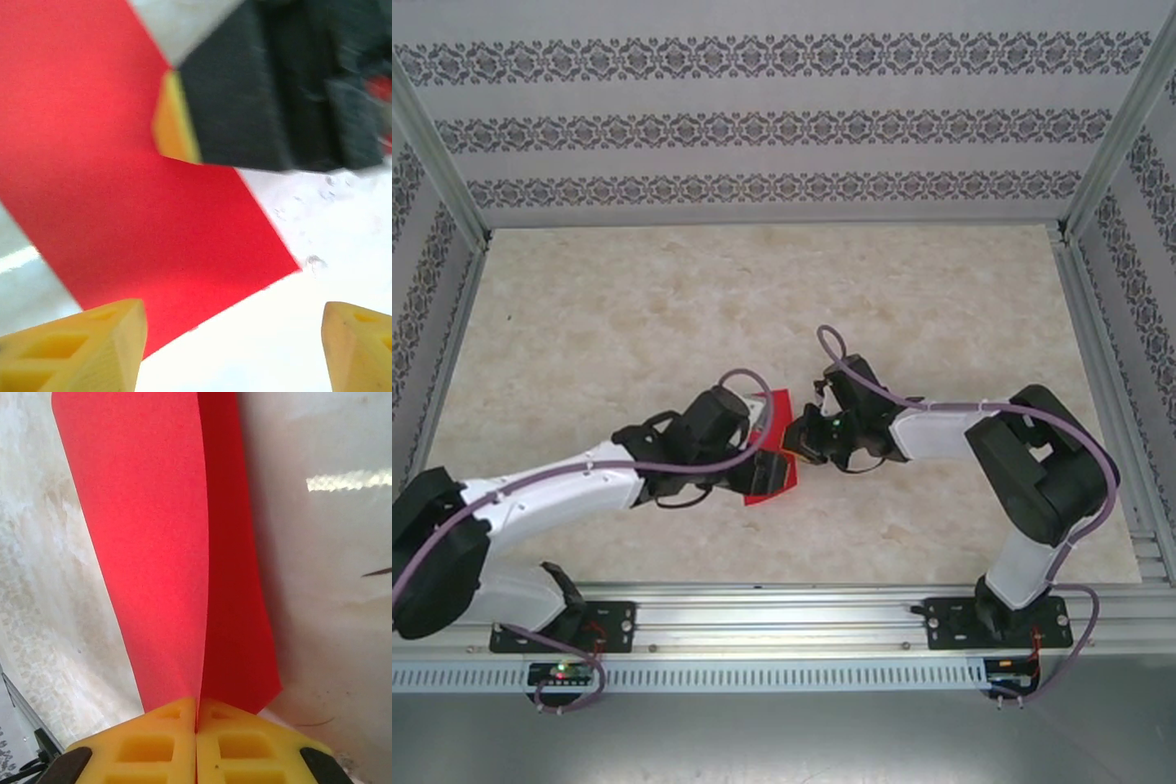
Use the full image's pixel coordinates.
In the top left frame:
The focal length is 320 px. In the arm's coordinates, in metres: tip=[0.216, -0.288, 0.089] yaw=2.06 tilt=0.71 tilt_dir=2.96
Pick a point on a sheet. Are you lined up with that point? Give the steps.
Sheet: at (123, 188)
Spot straight below the gripper: (162, 277)
Offset right in the image ~ -0.019 m
Offset up in the image ~ 0.044 m
Image right, in the arm's axes = (cos(yaw), sin(yaw)) = (cos(2.06), sin(2.06)) = (-0.470, 0.883)
Image up, in the arm's axes = (-sin(yaw), cos(yaw)) = (-0.883, -0.470)
Move = offset right * image right + offset up * image up = -0.019 * (-0.470, 0.883) + 0.044 * (-0.883, -0.470) = (-0.030, -0.037) m
New position = tip + move = (0.216, -0.288) + (-0.030, -0.037) = (0.186, -0.325) m
Length of the move = sqrt((-0.030)**2 + (-0.037)**2) = 0.048 m
Lined up (within 0.02 m)? 0.048 >= 0.02, so no
